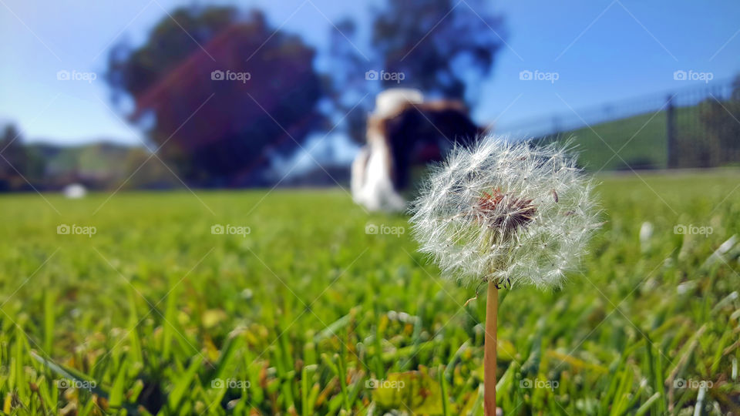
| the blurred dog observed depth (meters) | 1.35 |
